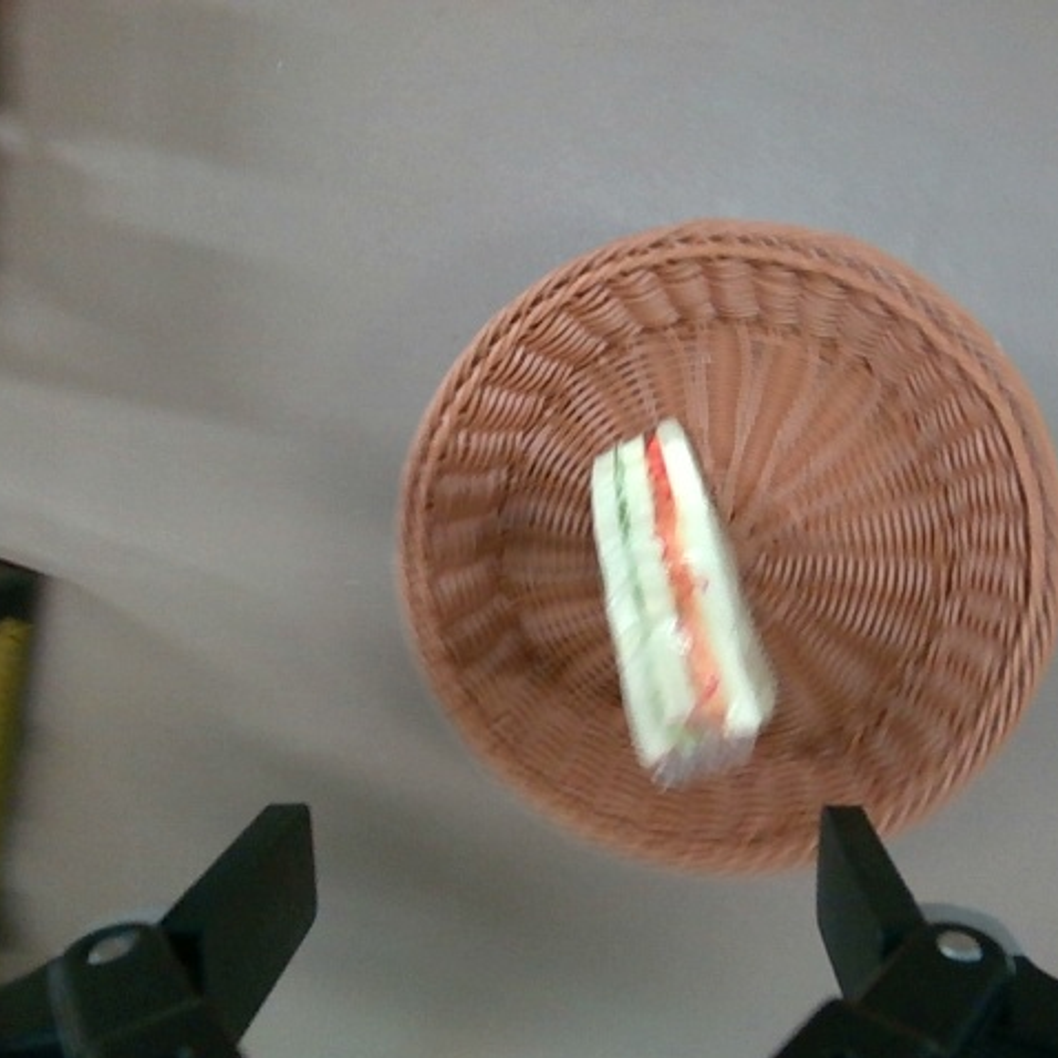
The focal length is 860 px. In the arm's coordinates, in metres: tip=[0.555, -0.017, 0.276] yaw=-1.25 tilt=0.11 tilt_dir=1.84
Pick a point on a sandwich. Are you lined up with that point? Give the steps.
Sandwich: pixel (680, 607)
Where the gripper would land: (653, 603)
Gap right in the image ~ 0.010 m
Gap up in the image ~ -0.001 m
Image right, in the arm's axes = (cos(yaw), sin(yaw)) = (cos(-1.25), sin(-1.25)) = (0.315, -0.949)
Image up, in the arm's axes = (-sin(yaw), cos(yaw)) = (0.949, 0.315)
Move = gap right * image right + gap up * image up = 0.010 * (0.315, -0.949) + (-0.001) * (0.949, 0.315) = (0.002, -0.010) m
Goal = tip + move = (0.555, -0.017) + (0.002, -0.010) = (0.557, -0.027) m
Length of the move = sqrt(0.002**2 + (-0.010)**2) = 0.010 m
Lined up (within 0.02 m)? 0.010 < 0.02, so yes
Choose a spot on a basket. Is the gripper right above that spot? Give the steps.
Basket: pixel (899, 445)
Where the gripper would land: (653, 603)
Gap right in the image ~ 0.108 m
Gap up in the image ~ 0.057 m
Image right, in the arm's axes = (cos(yaw), sin(yaw)) = (cos(-1.25), sin(-1.25)) = (0.315, -0.949)
Image up, in the arm's axes = (-sin(yaw), cos(yaw)) = (0.949, 0.315)
Move = gap right * image right + gap up * image up = 0.108 * (0.315, -0.949) + 0.057 * (0.949, 0.315) = (0.088, -0.085) m
Goal = tip + move = (0.555, -0.017) + (0.088, -0.085) = (0.643, -0.102) m
Length of the move = sqrt(0.088**2 + (-0.085)**2) = 0.122 m
Lined up (within 0.02 m)? 0.122 >= 0.02, so no
